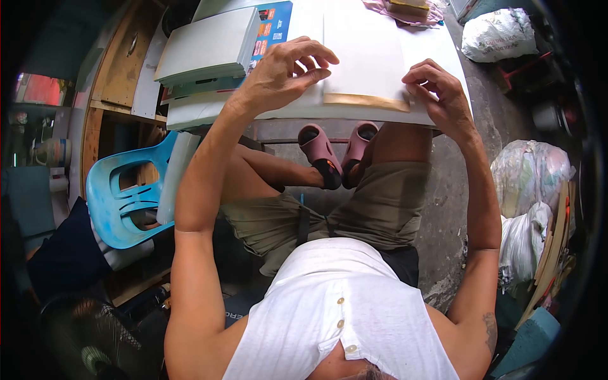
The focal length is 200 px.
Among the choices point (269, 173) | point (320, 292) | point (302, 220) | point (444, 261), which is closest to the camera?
point (320, 292)

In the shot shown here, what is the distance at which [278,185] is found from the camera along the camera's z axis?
22.57 inches

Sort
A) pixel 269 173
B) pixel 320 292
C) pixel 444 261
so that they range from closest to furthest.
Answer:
pixel 320 292 < pixel 269 173 < pixel 444 261

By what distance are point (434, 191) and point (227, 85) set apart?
1.15 meters

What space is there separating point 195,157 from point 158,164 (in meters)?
0.65

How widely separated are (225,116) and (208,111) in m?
0.12

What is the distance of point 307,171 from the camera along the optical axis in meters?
0.67

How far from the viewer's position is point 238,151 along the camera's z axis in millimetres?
541

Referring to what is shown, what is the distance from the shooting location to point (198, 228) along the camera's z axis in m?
0.27

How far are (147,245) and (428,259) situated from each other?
1625 millimetres

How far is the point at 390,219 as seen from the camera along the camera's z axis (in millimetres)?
401

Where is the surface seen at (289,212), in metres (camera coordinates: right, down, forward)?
(-0.020, 0.077, 0.530)

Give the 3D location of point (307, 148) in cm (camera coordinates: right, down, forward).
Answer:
(4.1, -13.9, 76.4)

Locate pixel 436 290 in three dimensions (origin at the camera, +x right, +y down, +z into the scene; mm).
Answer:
(1003, 765, 972)

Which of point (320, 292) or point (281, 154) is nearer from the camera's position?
point (320, 292)

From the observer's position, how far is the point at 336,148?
3.332 feet

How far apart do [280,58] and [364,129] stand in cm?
56.2

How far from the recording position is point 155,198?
2.216 ft

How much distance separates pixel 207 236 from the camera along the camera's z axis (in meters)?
0.30

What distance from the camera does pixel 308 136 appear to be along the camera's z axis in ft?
2.43

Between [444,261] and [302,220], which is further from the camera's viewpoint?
[444,261]

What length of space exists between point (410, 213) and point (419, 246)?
0.83 metres

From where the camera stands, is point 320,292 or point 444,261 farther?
point 444,261
